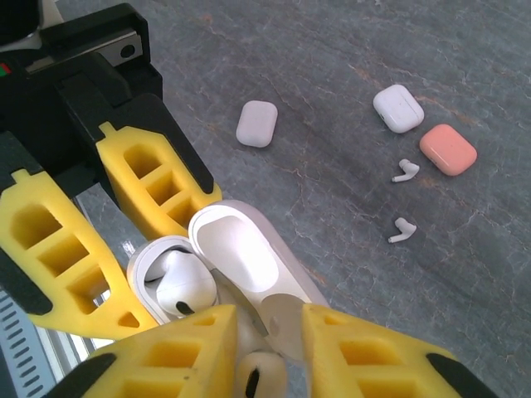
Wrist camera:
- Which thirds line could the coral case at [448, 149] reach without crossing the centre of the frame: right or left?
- Right
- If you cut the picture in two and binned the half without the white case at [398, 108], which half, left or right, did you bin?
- Left
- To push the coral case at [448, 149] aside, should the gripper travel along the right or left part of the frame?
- Right
